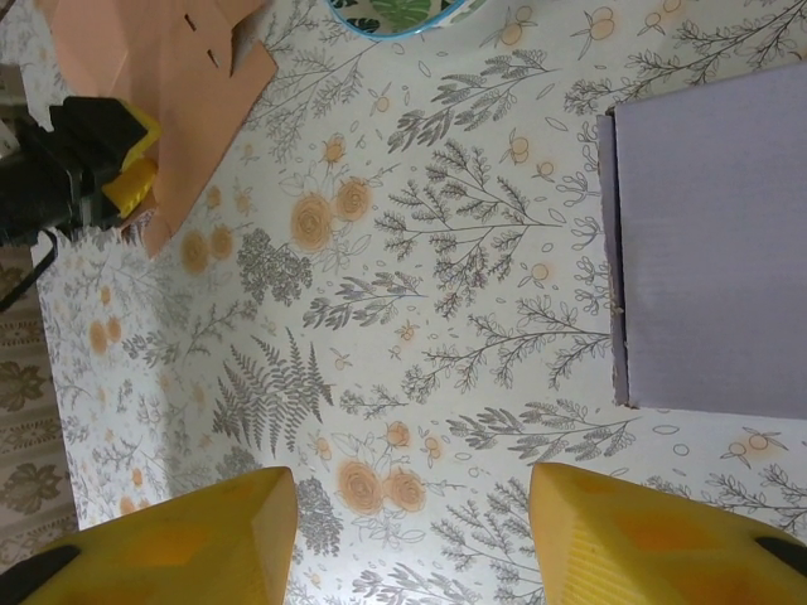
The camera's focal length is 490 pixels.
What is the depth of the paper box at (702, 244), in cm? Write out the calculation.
Actual size ≈ 13.0 cm
Edges: (702, 87), (702, 410)
Size in pixels = 410 − 87 = 323 px
Depth = focal length × actual size / size in pixels = 490 × 13.0 / 323 = 19.7 cm
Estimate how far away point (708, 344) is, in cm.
19.8
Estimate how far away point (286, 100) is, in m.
0.362
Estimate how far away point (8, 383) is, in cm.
66.4
